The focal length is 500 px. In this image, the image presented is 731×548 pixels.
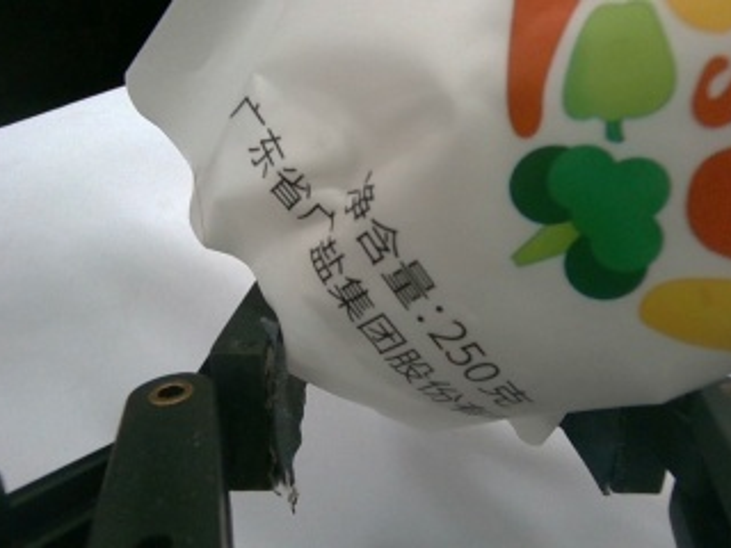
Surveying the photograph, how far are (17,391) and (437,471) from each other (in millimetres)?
133

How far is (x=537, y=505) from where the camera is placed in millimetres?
123

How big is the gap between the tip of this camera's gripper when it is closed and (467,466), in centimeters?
5.2

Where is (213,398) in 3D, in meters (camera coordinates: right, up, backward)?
(-0.020, -0.017, -0.067)

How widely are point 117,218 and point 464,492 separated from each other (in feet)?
0.61

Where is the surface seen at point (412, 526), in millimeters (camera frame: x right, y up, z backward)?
(12, -62, -122)

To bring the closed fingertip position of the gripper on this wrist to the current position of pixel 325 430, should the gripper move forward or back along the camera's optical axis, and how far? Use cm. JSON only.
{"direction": "forward", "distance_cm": 3.1}

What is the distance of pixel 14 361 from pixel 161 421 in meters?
0.14

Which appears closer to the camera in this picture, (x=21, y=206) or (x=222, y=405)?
(x=222, y=405)

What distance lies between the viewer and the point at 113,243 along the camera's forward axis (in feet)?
0.70

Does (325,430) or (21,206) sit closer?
(325,430)

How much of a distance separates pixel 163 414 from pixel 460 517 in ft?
0.29

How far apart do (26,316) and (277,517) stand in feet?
0.41

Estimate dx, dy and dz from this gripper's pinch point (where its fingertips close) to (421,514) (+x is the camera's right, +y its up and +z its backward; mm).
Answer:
(1, -54, -12)

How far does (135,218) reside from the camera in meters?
0.23

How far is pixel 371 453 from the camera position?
137 millimetres

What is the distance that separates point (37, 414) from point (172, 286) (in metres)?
0.06

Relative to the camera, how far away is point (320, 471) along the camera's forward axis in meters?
0.13

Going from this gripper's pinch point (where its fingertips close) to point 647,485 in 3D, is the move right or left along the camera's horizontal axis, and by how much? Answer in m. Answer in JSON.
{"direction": "right", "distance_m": 0.030}

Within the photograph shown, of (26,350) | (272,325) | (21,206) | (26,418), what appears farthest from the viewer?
(21,206)

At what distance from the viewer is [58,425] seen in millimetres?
150

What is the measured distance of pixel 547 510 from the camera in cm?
12.2

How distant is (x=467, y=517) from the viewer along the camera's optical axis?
12.3 centimetres

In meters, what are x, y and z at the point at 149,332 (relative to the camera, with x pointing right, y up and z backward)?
(-0.074, -0.020, -0.174)

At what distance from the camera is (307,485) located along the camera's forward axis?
0.431 feet

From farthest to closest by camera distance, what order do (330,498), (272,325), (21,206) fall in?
1. (21,206)
2. (330,498)
3. (272,325)

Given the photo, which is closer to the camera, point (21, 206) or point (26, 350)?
point (26, 350)
